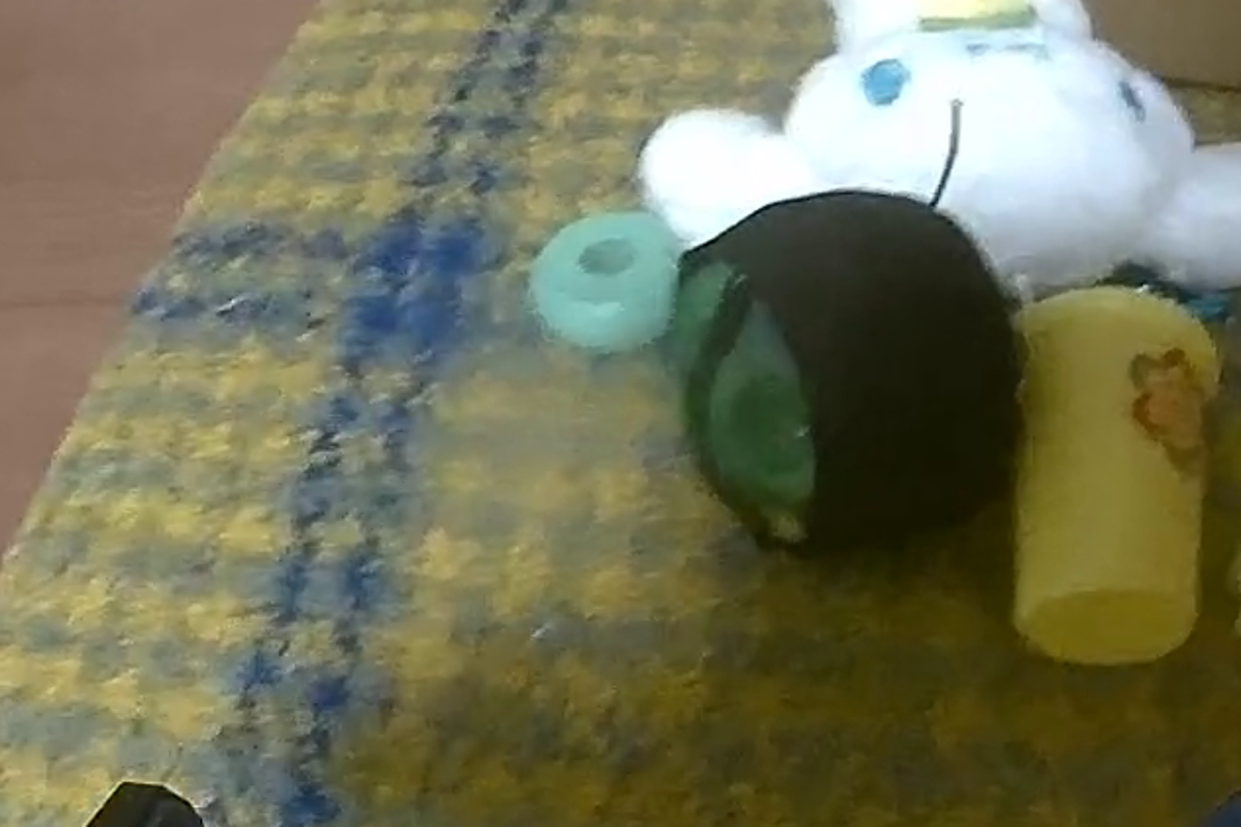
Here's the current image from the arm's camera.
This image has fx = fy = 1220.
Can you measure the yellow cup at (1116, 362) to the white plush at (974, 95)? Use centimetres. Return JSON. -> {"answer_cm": 6.0}
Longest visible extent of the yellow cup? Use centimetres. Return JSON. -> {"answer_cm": 6.4}
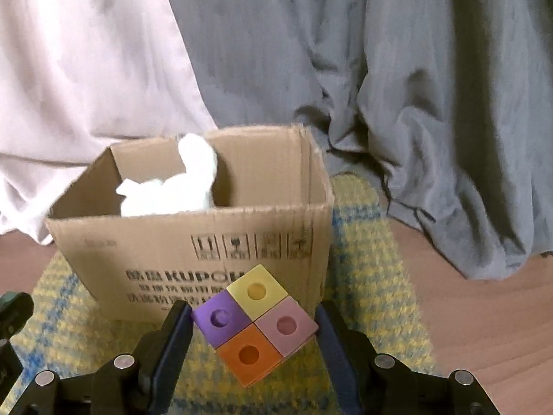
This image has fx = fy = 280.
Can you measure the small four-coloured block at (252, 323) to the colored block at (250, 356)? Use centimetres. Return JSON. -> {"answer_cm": 1.4}
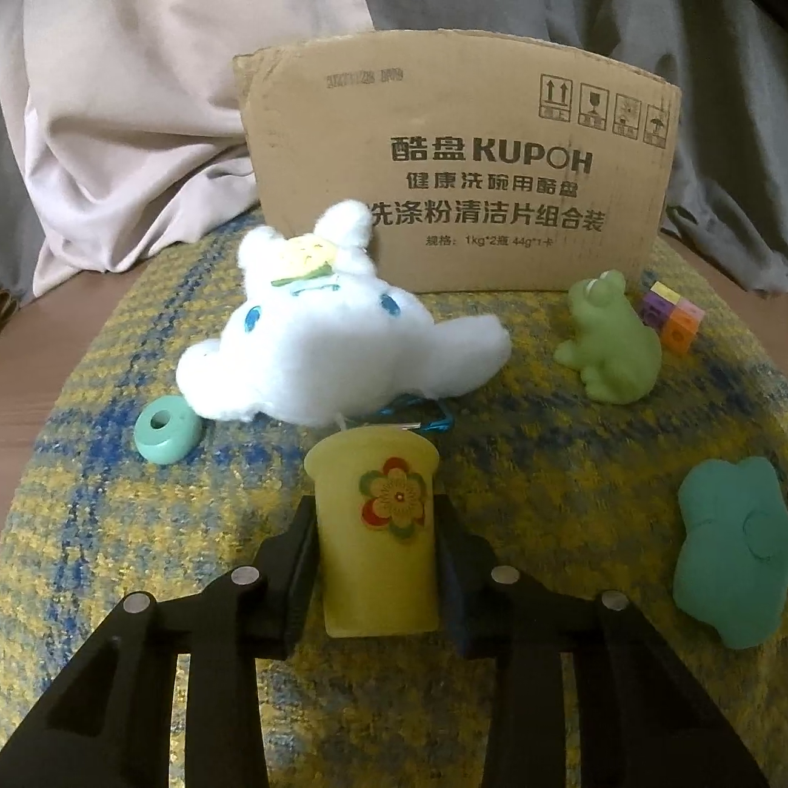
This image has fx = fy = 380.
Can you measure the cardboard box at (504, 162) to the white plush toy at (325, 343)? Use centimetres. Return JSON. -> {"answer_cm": 12.7}
